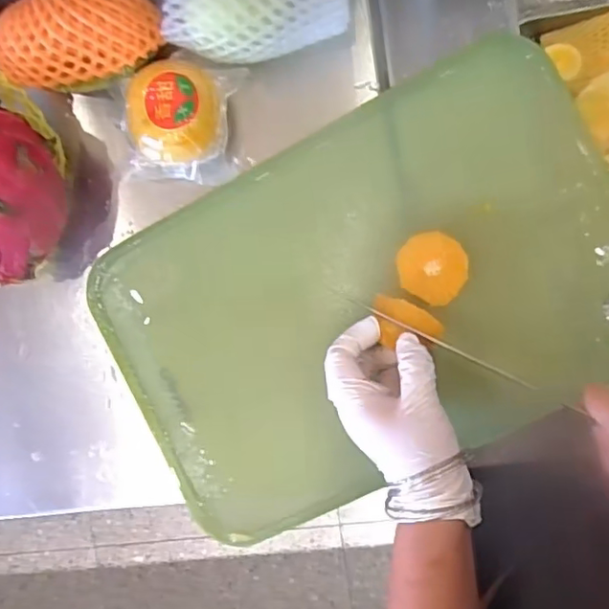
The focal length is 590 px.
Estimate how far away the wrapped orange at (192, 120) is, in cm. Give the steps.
Endpoints: (185, 56), (186, 180)
Real size ~ 9.4 cm
Size in pixels = sqrt((186 - 185)**2 + (180 - 56)**2) = 124 px
Depth = focal length * real size / size in pixels = 590 * 9.4 / 124 = 44.7 cm
